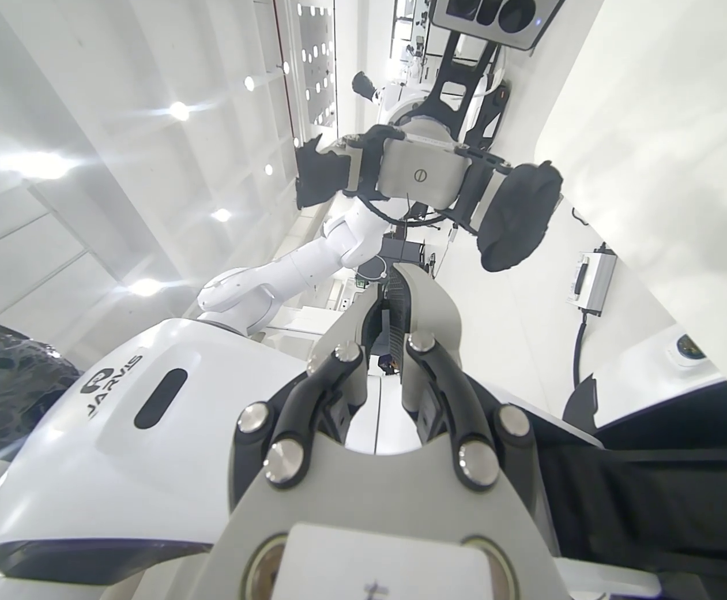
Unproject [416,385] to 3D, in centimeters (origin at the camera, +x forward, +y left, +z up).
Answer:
(9.0, -1.9, -2.9)

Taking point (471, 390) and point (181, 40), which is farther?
point (181, 40)

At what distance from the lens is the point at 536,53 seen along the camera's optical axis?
5.859ft

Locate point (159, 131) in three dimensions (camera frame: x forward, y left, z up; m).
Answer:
(4.141, 3.184, 2.671)

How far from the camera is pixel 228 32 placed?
4548mm

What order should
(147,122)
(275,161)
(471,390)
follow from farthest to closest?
1. (275,161)
2. (147,122)
3. (471,390)

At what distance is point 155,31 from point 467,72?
601.5cm

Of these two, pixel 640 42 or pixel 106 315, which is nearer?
pixel 640 42

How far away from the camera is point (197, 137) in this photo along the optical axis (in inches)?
180.36

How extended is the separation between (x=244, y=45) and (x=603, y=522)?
24.545ft

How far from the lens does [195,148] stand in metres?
4.58

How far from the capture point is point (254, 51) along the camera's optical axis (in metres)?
5.07

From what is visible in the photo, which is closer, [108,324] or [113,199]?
[113,199]

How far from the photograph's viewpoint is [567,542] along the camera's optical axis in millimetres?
472

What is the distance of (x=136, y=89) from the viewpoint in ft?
12.40

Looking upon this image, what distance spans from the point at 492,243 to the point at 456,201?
4.7 cm

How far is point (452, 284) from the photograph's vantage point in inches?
130.47

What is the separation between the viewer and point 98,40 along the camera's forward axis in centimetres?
330.2

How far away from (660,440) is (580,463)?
0.18m

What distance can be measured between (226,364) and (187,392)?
0.05 meters

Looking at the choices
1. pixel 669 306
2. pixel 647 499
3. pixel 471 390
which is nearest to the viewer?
pixel 471 390

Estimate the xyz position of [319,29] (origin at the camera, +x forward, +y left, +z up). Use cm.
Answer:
(531.1, 95.4, 601.0)

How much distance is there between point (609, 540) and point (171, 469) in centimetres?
68.7
